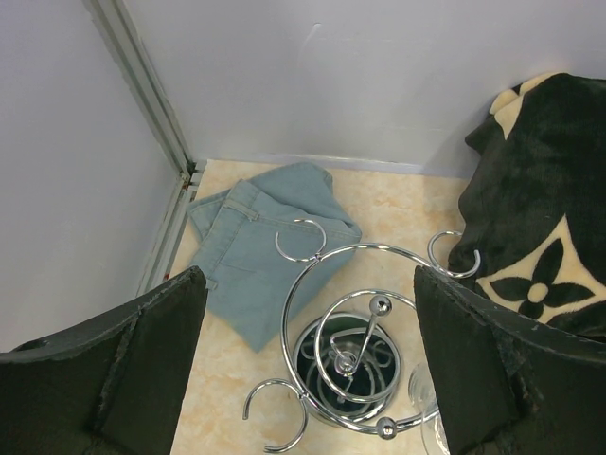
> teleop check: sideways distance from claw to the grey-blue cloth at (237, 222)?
left by 114 millimeters
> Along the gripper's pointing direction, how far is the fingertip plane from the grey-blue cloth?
296 millimeters
